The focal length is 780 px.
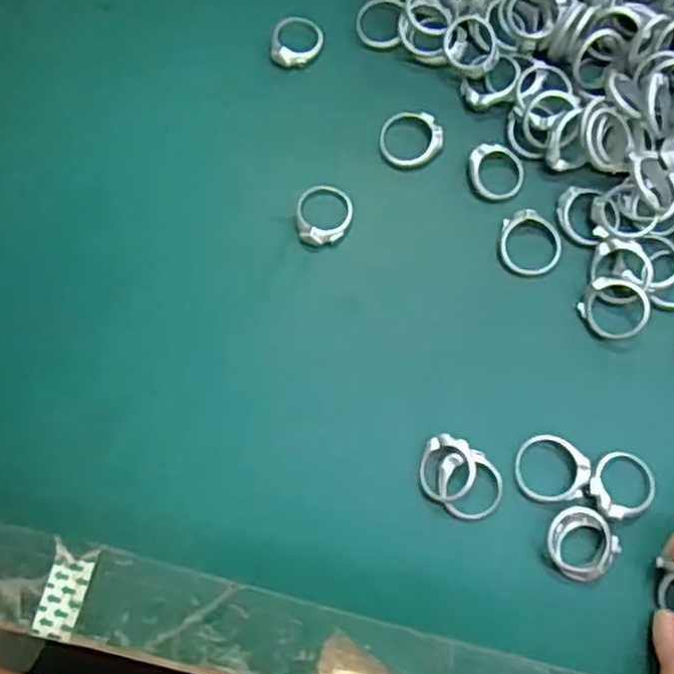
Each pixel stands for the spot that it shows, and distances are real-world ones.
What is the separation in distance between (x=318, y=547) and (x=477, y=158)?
143mm

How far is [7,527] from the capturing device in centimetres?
24.7

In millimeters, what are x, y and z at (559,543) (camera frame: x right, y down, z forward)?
(69, 64, 241)

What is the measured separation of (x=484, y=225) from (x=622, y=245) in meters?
0.05

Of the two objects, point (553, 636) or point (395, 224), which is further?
point (395, 224)

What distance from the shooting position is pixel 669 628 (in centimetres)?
22.9

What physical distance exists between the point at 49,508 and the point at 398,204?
0.15 metres

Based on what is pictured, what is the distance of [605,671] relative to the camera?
0.776ft

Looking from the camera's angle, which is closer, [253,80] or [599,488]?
[599,488]

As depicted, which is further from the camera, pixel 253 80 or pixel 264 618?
pixel 253 80

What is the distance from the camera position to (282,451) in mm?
254

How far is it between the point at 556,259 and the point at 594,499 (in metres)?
0.08

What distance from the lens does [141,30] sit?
0.28 m

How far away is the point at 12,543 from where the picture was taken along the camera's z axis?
0.24 meters

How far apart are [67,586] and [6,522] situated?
1.11 inches

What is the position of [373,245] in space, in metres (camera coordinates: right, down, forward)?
(0.013, -0.032, 0.267)

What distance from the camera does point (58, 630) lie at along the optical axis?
0.24 m

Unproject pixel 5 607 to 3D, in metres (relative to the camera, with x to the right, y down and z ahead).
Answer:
(-0.102, 0.083, 0.241)

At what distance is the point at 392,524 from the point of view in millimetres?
250

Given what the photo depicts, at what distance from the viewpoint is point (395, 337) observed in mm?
260

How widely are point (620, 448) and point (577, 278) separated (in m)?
0.06
